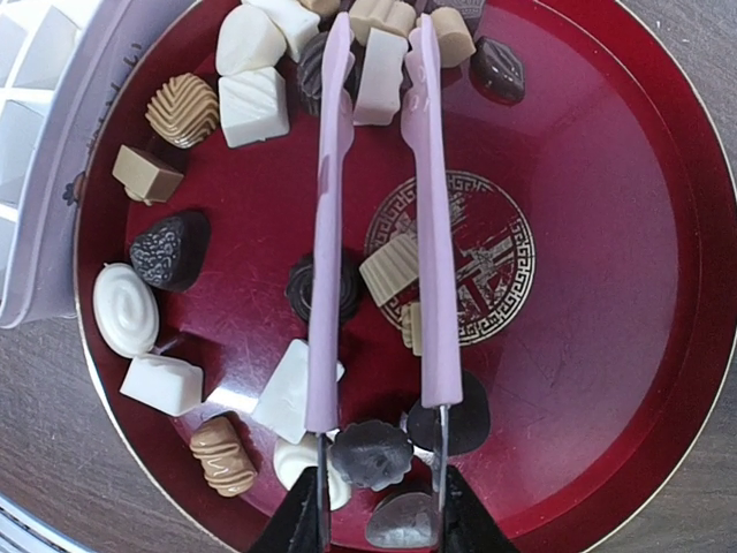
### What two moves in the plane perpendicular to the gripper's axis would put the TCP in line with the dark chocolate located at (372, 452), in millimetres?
Left: 2 mm / down: 26 mm.

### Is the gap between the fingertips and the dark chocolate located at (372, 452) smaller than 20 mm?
No.

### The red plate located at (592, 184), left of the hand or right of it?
Right.

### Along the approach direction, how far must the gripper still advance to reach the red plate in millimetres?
About 95 mm.

